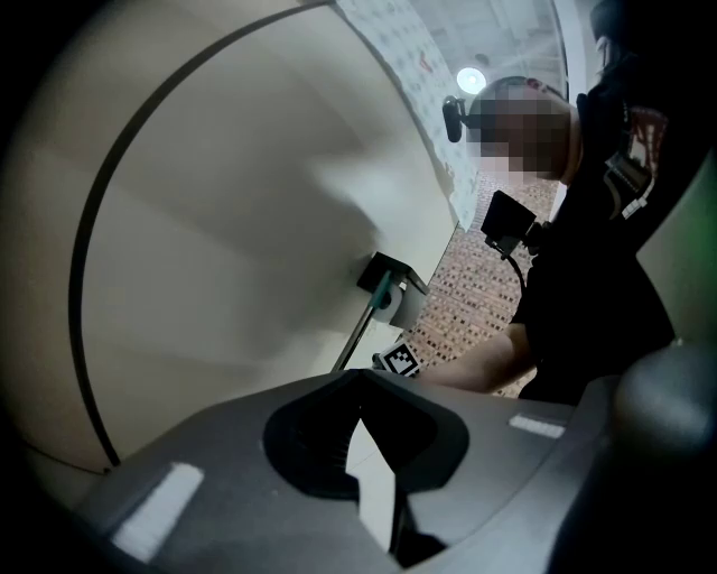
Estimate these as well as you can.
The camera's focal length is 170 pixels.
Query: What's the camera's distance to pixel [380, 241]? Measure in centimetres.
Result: 40.4
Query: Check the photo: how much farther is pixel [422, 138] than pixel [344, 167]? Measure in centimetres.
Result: 9.3
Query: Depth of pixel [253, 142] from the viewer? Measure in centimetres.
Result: 17.0
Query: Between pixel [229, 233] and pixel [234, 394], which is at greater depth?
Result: pixel [234, 394]
